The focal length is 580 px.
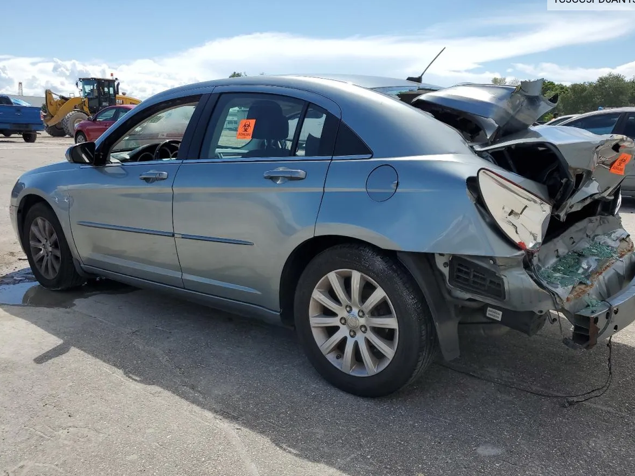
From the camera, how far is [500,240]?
8.64ft

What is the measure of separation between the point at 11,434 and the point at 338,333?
170 centimetres

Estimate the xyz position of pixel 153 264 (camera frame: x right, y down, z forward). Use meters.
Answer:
(-1.17, 0.19, 4.10)

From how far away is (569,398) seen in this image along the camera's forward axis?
3060 mm

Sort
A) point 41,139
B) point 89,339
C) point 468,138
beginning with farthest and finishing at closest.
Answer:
point 41,139
point 89,339
point 468,138

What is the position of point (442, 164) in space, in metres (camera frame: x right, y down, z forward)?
(0.61, -0.36, 2.79)

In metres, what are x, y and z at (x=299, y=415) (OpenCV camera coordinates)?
(-0.09, 0.91, 2.95)

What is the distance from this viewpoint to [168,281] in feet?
13.2

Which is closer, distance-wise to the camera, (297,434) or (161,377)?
(297,434)

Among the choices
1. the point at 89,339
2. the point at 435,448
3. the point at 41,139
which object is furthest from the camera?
the point at 41,139

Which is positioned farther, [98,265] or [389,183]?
[98,265]

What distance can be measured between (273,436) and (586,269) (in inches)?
72.7

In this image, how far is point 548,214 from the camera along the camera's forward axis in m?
2.83

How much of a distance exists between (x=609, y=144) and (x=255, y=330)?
2556 mm

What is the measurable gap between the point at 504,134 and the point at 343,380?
168cm

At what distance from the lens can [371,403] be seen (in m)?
3.06

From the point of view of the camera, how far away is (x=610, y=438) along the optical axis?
268 cm

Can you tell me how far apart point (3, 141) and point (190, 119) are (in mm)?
25471

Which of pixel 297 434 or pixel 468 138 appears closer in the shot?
pixel 297 434

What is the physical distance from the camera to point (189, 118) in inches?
156

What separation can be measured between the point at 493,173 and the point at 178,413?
1.99 meters

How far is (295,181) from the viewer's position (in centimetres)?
323

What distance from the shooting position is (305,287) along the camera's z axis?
325 centimetres
